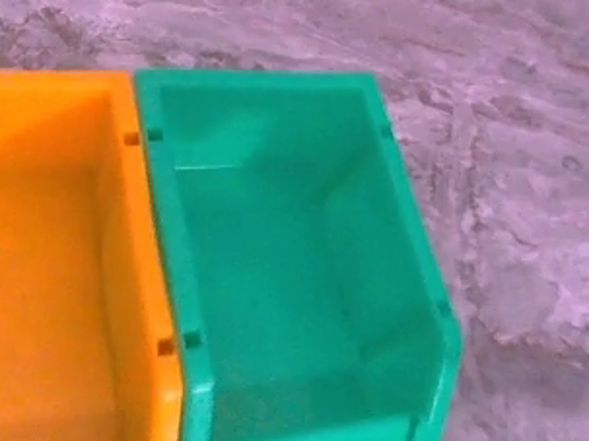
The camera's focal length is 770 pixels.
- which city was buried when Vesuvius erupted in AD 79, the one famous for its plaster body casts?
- That was Pompeii.
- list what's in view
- Two plastic bins, purplish stone-look surface
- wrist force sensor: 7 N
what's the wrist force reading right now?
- The wrist force sensor reads 7 N.
- Which is closest to the camera between point (x=150, y=226) and point (x=554, y=321)?
- Point (x=150, y=226).
- Estimate how far from the lens the green bin @ (x=286, y=265) is. (Unit: cm)
- 40.3 cm.
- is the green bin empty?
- Yes, it's empty.
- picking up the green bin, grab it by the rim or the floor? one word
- Rim
